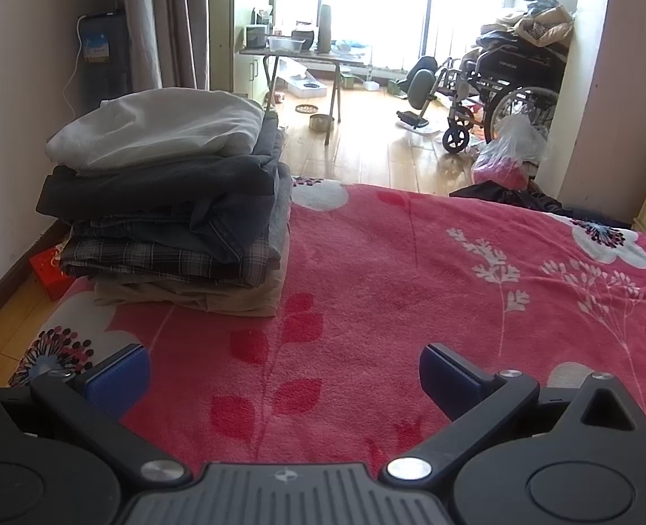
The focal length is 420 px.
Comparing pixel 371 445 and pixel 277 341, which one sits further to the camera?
pixel 277 341

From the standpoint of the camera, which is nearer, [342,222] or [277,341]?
[277,341]

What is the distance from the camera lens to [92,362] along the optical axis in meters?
0.309

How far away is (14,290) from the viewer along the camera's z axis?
949 millimetres

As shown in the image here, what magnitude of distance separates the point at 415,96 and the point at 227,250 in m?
1.997

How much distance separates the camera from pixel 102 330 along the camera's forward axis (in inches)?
13.28

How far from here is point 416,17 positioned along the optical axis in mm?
2592

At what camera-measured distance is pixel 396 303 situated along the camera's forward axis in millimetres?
424

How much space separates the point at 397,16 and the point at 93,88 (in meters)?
2.273

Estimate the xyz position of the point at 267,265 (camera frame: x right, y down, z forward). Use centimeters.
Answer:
(-4.9, 0.3, 37.7)

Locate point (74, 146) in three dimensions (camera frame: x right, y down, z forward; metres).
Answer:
(-0.205, -0.096, 0.300)

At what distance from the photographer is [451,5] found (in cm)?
250.7

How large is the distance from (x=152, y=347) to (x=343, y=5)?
2.955 m

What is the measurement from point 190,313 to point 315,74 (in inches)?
106.39

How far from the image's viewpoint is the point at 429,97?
79.37 inches

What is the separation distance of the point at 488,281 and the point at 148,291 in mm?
366

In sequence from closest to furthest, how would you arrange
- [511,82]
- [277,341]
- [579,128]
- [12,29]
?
1. [277,341]
2. [12,29]
3. [579,128]
4. [511,82]

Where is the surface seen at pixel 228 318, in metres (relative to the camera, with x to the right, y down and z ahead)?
(-0.084, 0.051, 0.373)

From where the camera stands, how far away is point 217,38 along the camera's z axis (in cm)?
154.4

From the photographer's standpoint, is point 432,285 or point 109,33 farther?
point 109,33

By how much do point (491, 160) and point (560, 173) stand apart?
313mm

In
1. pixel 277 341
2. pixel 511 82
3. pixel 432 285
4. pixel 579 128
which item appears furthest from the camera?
pixel 511 82

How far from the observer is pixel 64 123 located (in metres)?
1.090
